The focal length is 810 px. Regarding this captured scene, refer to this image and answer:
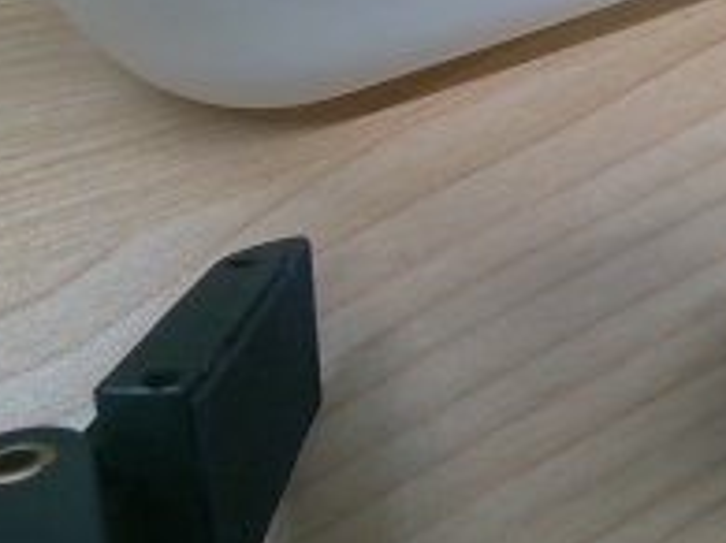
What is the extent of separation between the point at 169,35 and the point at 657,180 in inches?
2.85

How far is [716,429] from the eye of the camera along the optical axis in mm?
100

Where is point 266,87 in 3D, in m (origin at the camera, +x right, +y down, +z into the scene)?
(-0.013, -0.026, 0.118)

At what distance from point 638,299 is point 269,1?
0.208ft

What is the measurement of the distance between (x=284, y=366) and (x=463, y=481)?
0.100 ft

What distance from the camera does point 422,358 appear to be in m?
0.110

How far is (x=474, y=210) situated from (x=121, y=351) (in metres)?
0.053

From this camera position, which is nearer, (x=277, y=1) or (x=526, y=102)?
(x=277, y=1)

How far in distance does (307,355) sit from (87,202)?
5.3 cm

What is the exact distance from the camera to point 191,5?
0.107 metres

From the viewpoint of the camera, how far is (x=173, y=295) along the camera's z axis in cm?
11.9

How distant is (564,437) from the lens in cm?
10.2

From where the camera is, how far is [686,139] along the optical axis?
12.1 cm

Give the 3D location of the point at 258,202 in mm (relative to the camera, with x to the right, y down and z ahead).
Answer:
(-15, -10, 125)

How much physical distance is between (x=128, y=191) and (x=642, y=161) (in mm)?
79

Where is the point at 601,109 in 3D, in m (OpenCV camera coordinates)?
(0.038, -0.026, 0.125)

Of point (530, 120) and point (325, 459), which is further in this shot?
point (530, 120)

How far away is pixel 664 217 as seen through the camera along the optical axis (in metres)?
0.115

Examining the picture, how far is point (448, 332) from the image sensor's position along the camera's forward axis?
111 mm

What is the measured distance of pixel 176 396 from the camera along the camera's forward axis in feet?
0.219
